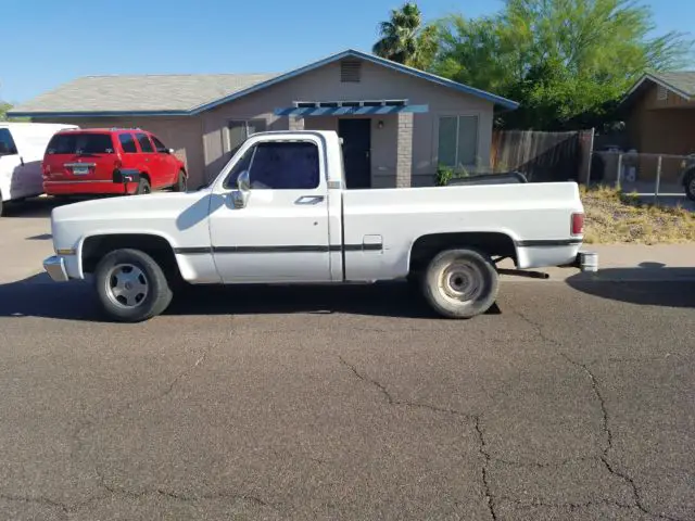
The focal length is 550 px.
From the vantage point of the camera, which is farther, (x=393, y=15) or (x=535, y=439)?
(x=393, y=15)

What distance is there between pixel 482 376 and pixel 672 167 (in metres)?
17.3

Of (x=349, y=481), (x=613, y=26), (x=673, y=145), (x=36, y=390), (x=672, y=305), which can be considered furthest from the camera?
(x=613, y=26)

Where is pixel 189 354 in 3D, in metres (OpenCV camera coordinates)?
(-1.43, 0.85, 4.96)

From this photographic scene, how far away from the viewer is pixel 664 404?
3846mm

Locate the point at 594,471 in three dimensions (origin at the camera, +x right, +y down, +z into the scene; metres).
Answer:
(1.39, 1.19, 3.09)

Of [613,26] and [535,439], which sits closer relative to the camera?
[535,439]

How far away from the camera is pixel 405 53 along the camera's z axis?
29.7 metres

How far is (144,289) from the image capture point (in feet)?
19.2

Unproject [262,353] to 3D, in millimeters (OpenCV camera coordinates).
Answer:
(-772, 841, 4961)

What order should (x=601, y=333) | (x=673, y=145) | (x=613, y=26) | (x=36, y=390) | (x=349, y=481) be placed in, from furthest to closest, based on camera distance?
(x=613, y=26) > (x=673, y=145) > (x=601, y=333) > (x=36, y=390) > (x=349, y=481)

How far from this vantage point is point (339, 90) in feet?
53.7

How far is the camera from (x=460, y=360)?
468cm

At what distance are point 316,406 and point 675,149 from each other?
21.2 metres

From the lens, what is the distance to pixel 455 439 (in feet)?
11.3

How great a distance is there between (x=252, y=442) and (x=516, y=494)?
160 cm

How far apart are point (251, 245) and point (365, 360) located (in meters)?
1.74

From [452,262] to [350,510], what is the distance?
132 inches

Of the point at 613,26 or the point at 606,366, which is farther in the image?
the point at 613,26

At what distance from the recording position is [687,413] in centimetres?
371

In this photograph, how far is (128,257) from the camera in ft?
18.8

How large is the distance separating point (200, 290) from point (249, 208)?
206 centimetres

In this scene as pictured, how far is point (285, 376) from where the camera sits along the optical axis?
4453mm
